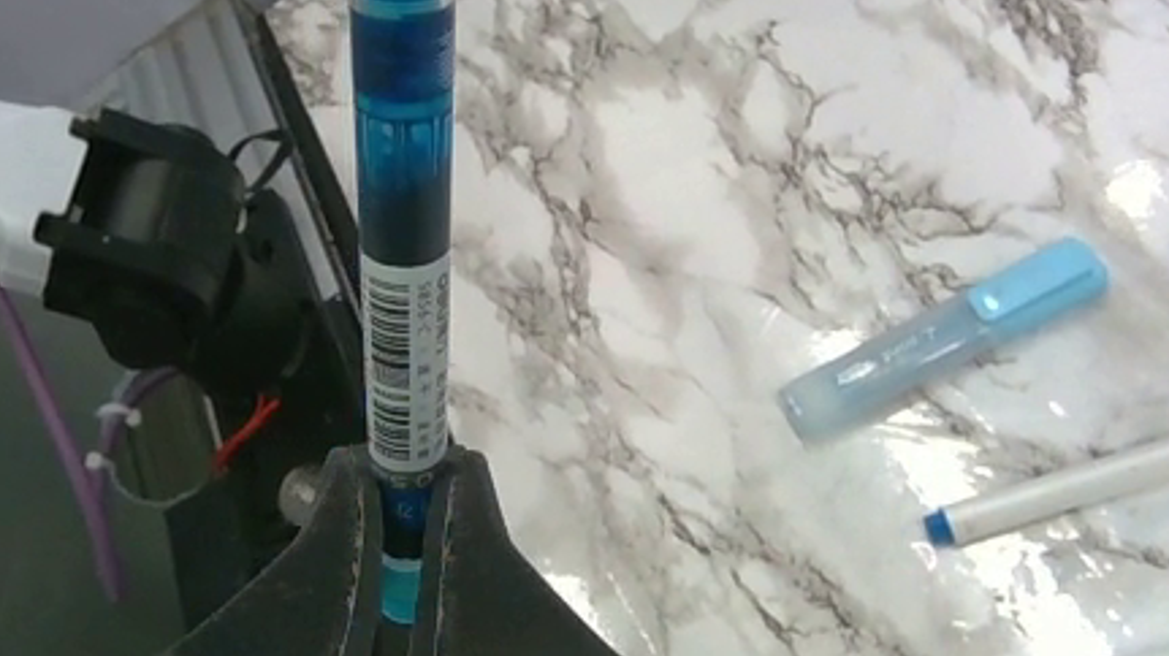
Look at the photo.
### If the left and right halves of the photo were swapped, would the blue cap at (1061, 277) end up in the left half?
Yes

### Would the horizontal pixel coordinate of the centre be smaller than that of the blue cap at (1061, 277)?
Yes

